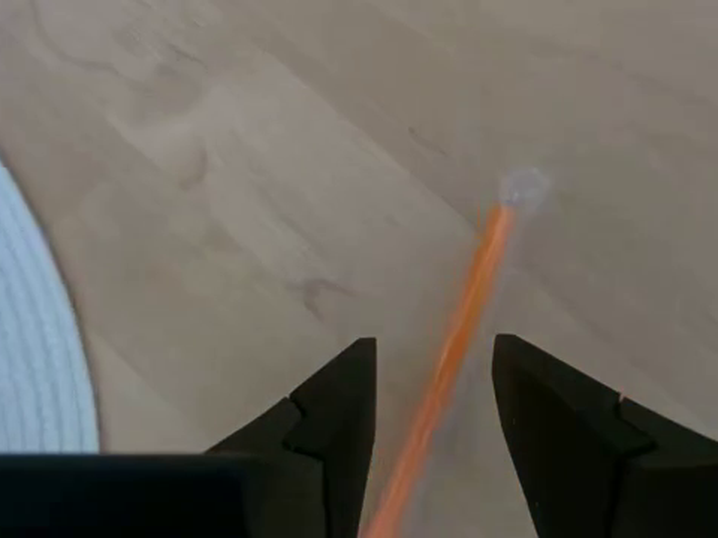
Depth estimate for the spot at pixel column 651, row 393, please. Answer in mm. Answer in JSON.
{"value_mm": 121}

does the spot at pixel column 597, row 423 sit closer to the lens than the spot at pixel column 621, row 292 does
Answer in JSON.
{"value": true}

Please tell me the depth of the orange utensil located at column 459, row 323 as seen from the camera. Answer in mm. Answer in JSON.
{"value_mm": 130}

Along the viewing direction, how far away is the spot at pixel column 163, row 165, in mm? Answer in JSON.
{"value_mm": 147}

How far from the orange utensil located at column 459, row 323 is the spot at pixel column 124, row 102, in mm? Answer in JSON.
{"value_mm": 119}

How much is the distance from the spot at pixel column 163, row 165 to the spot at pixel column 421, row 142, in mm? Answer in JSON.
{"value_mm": 76}

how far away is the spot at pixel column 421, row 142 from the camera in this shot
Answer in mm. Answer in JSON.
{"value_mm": 135}

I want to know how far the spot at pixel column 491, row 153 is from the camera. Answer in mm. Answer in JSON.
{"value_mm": 132}

